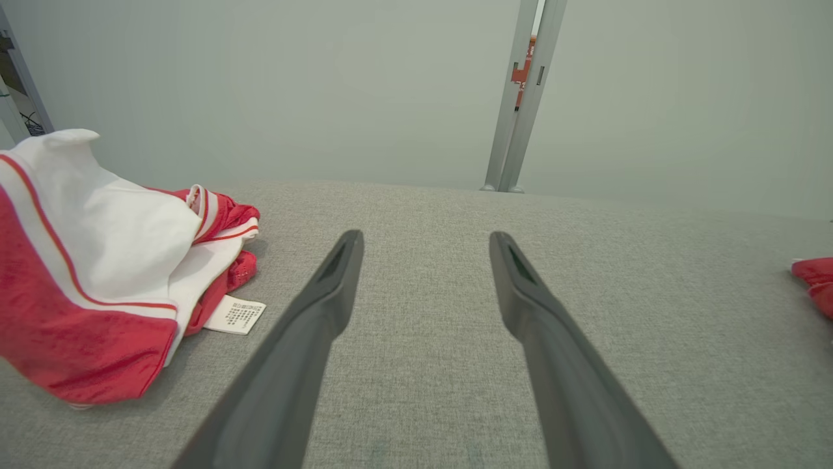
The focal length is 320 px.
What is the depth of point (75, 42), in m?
0.567
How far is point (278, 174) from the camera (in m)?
0.721
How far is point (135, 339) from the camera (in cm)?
16.4
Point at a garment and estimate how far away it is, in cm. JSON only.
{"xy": [117, 251], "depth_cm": 18.7}
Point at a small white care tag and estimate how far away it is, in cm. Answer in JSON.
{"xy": [235, 314], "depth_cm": 21.6}
